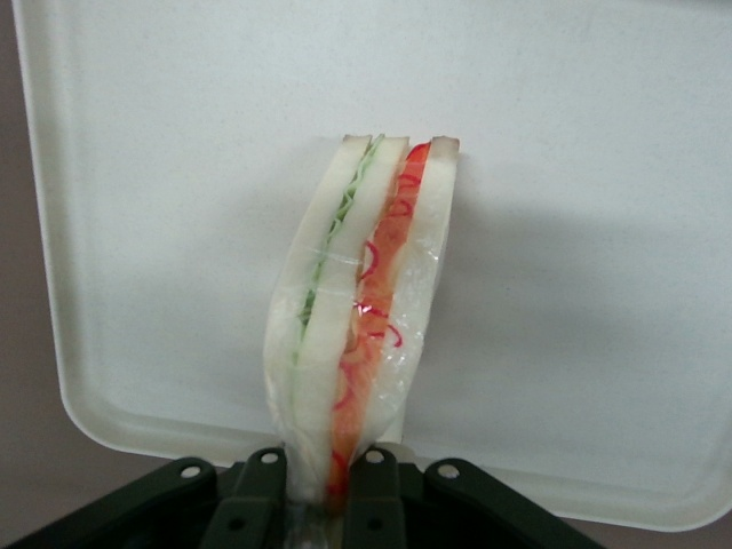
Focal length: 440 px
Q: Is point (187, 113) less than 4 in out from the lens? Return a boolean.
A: false
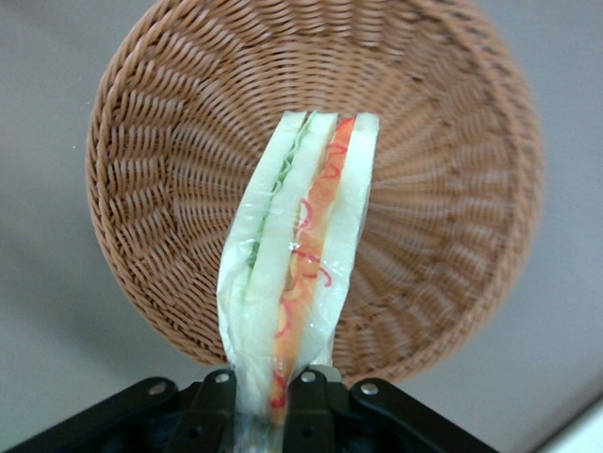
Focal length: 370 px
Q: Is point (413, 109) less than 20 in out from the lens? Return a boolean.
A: true
